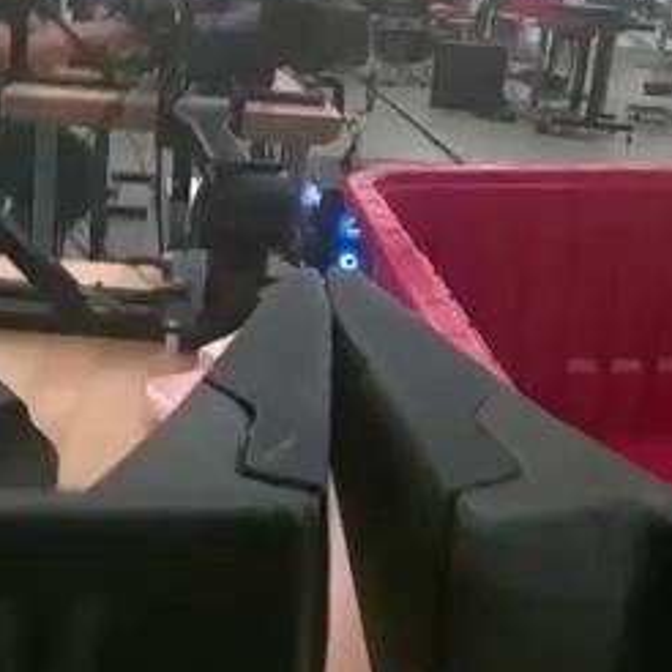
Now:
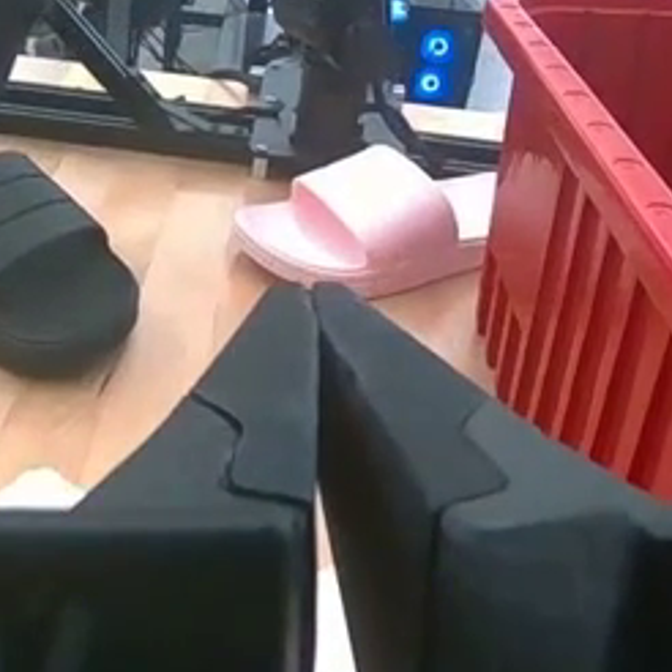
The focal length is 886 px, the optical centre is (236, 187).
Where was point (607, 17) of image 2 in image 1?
[452, 191]
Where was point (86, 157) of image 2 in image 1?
[8, 341]
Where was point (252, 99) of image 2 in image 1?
[164, 281]
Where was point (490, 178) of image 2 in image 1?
hidden
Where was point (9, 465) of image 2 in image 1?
out of view
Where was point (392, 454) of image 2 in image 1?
on the gripper
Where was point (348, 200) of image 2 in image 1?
hidden
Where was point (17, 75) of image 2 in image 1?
out of view
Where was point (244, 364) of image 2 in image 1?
on the gripper
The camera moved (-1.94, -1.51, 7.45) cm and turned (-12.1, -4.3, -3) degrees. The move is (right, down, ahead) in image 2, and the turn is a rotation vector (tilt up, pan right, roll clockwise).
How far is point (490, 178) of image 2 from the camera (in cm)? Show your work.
Same point in image 1: hidden, so can't triangulate
Depth by eye ≈ 68.1 cm
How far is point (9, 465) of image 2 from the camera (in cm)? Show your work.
Same point in image 1: out of view, so can't triangulate
Depth by eye ≈ 41.6 cm
